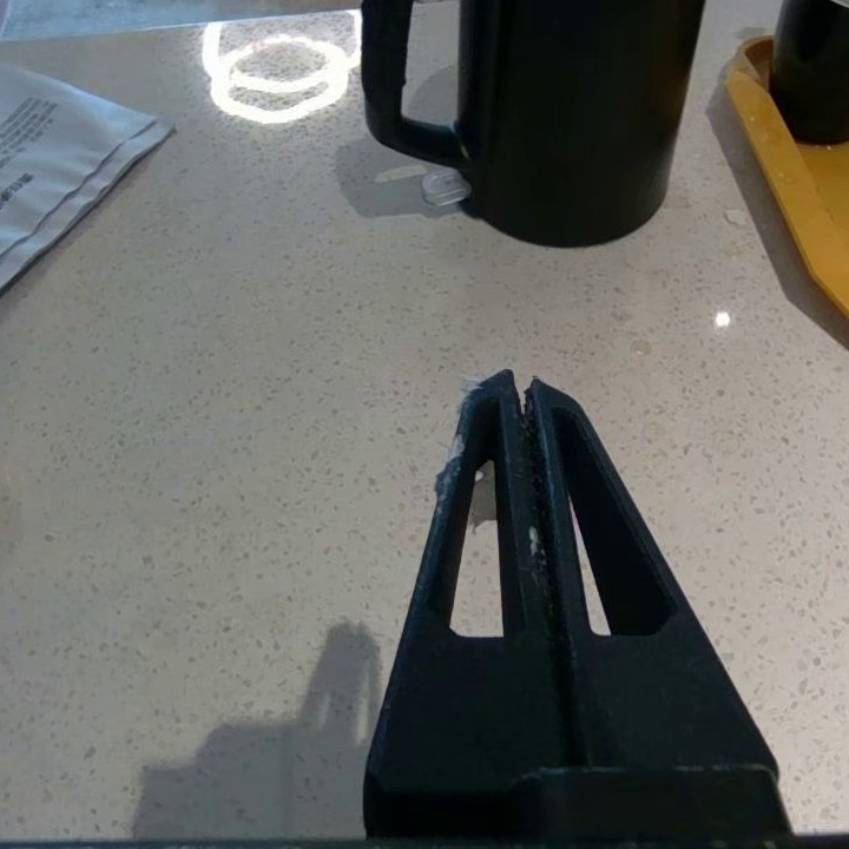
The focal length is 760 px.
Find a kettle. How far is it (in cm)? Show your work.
Location: (557, 143)
Endpoints: (367, 123), (679, 123)
Size in the image = 679 - 367 = 312 px
Actual size ≈ 17.1 cm
Depth = focal length * actual size / size in the image = 760 * 17.1 / 312 = 41.7 cm
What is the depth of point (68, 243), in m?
0.480
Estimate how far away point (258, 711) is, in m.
0.336
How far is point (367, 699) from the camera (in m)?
0.337
